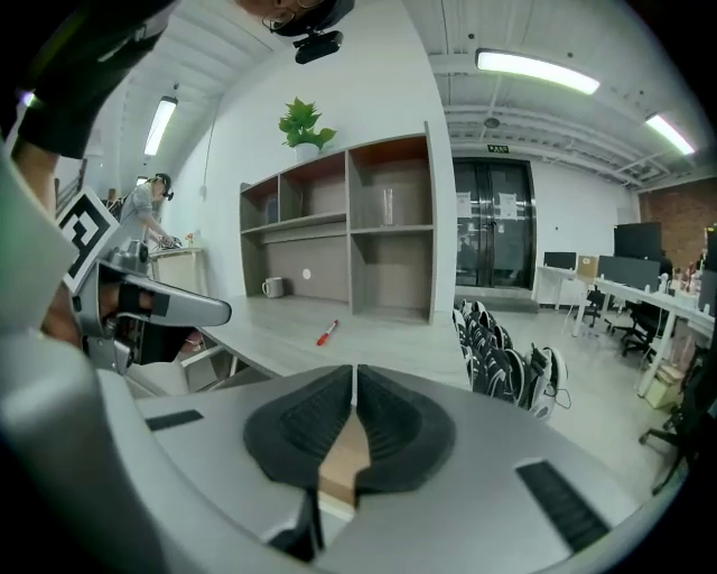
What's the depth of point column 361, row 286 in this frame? 0.603 metres.
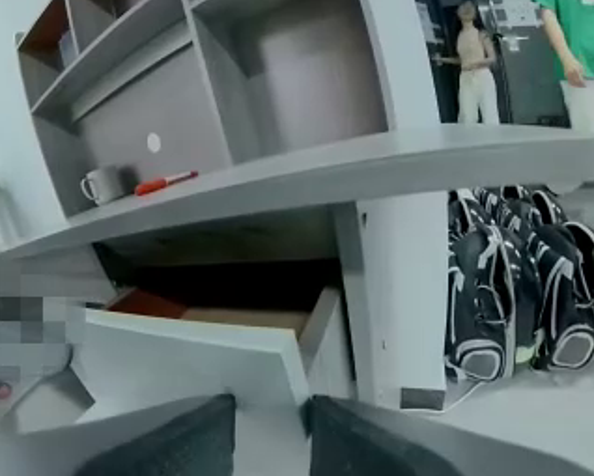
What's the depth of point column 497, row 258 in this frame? 0.634 metres.
